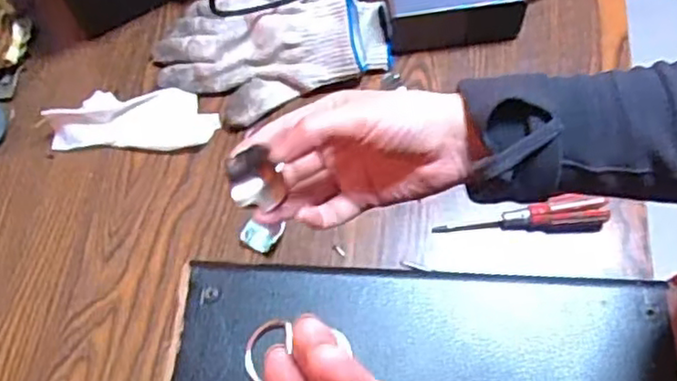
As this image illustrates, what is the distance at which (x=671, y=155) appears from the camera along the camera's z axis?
33.0 centimetres

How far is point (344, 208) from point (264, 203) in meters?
0.047

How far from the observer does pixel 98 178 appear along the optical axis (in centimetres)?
58.1

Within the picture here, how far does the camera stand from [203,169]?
582 millimetres

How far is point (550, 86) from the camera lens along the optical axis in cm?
34.8

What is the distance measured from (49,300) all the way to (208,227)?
136mm

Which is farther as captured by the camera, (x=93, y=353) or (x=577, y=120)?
(x=93, y=353)

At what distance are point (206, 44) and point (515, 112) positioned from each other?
0.351 meters

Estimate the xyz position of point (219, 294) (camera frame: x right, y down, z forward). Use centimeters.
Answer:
(-5.6, 4.9, 31.2)

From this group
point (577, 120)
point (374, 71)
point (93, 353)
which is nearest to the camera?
point (577, 120)

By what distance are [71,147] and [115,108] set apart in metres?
0.052

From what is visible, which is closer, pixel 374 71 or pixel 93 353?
pixel 93 353

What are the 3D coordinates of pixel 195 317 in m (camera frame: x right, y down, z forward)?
(-0.066, 0.059, 0.308)

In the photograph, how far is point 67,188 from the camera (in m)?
0.581

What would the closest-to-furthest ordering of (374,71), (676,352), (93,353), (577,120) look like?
1. (676,352)
2. (577,120)
3. (93,353)
4. (374,71)

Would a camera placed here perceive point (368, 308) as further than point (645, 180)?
No

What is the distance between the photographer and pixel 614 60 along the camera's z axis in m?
0.618

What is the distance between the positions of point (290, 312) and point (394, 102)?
12.4 cm

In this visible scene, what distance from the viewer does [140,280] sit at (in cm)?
54.0

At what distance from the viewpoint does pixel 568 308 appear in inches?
11.97

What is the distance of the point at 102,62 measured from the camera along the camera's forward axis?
634 mm

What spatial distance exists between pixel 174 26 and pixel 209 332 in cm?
40.8

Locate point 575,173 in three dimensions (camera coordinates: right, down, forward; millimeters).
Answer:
(126, -9, 347)
